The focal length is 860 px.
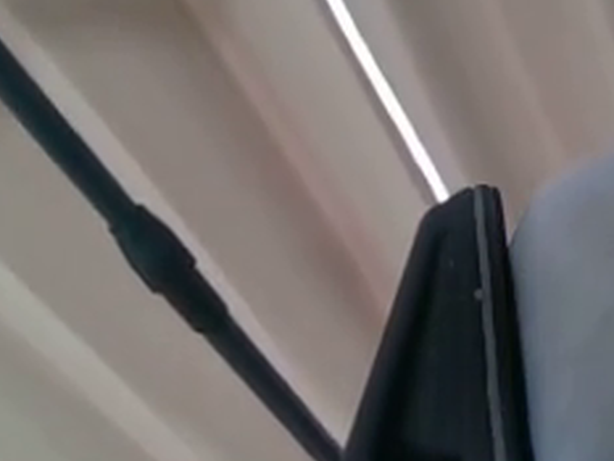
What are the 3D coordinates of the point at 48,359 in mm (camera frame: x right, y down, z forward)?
(-240, 123, 847)

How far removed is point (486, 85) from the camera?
2.277 ft

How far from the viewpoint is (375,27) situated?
64.0 centimetres

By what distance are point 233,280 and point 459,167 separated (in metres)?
0.236

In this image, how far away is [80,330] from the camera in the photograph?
0.827 m

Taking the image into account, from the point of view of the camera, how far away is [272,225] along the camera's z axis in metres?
0.781

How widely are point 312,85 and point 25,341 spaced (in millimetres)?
371

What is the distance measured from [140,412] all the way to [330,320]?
8.62 inches

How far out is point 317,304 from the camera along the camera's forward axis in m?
0.838

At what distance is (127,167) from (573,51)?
1.227ft

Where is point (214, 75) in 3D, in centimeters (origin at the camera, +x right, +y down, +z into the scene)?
(-7.0, -12.1, 69.0)

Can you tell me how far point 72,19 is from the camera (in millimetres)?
652

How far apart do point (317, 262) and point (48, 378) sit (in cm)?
28.4

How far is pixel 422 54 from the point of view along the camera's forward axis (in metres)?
0.662

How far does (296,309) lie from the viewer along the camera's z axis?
0.837m

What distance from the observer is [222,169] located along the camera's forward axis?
741mm

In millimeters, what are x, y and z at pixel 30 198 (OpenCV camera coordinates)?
(-220, -25, 735)

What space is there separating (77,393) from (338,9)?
474 millimetres
